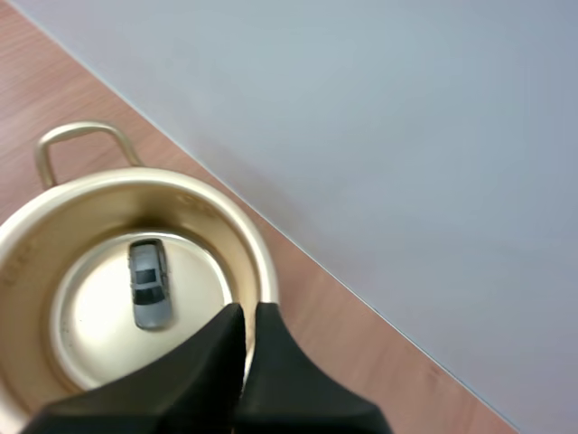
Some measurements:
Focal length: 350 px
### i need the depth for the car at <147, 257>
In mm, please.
260 millimeters

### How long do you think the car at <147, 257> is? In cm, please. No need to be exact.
7 centimeters

